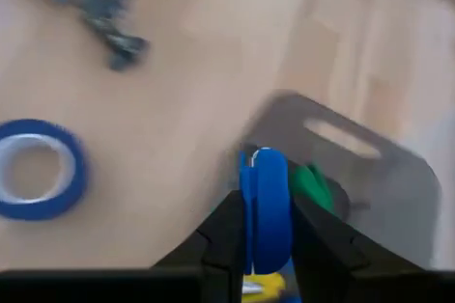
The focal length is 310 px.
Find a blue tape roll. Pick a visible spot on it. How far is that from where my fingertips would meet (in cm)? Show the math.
Where the fingertips would meet: pixel (270, 208), depth ≈ 10.9 cm
Blue tape roll: pixel (21, 130), depth ≈ 20.5 cm
Forward = object depth - fingertip depth = 20.5 - 10.9 = 9.6 cm
Right of the fingertips ≈ -15.4 cm
Down from the fingertips ≈ -3.4 cm
Distance = √(forward² + right² + down²) = √(9.6² + (-15.4)² + (-3.4)²) = 18.5 cm
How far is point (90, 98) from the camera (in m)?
0.227
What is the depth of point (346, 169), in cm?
25.0
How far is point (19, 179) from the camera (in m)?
0.201
